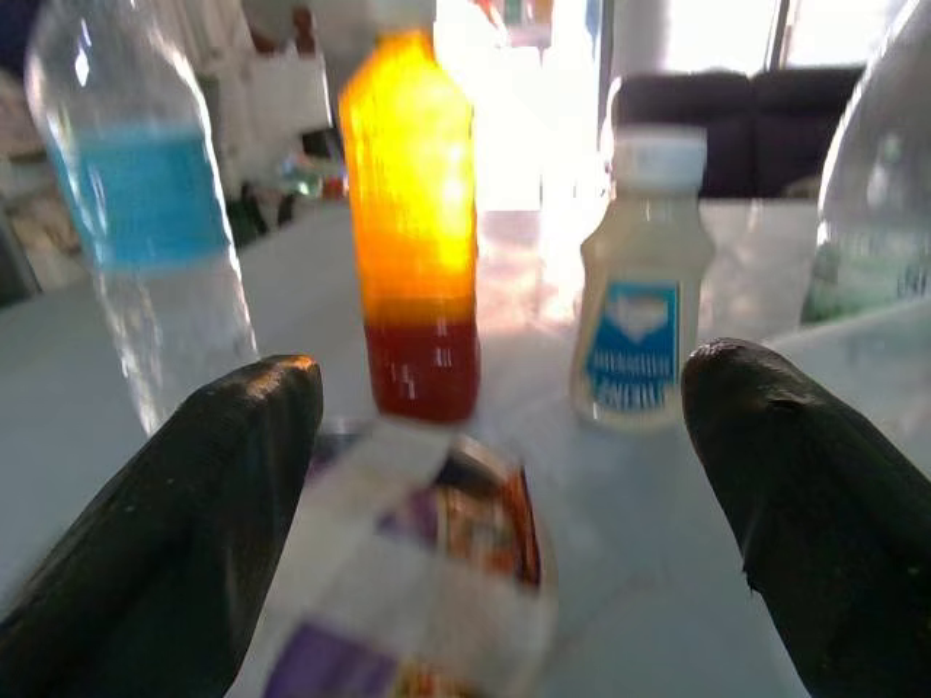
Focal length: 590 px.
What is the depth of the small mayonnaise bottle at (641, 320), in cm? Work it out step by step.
Physical size: about 13.8 cm
Opposite edges: (632, 429), (658, 127)
Apparent size = sqrt((658 - 632)^2 + (429 - 127)^2) = 303 px
Depth = focal length * physical size / apparent size = 590 * 13.8 / 303 = 26.9 cm
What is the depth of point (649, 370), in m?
0.277
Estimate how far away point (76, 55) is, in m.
0.212
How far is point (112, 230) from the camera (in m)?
0.233
